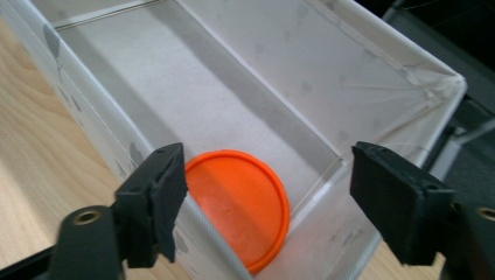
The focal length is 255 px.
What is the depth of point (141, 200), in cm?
6.5
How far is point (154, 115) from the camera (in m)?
0.359
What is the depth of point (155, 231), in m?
0.069
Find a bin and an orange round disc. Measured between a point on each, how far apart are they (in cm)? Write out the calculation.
Bin: pixel (176, 76), depth ≈ 40.1 cm
Orange round disc: pixel (238, 204), depth ≈ 31.5 cm
Gap in the image plane ≈ 20.7 cm
Depth gap = 40.1 − 31.5 = 8.6 cm
Total distance = √(gap in the image plane² + depth gap²) = √(20.7² + 8.6²) = 22.4 cm
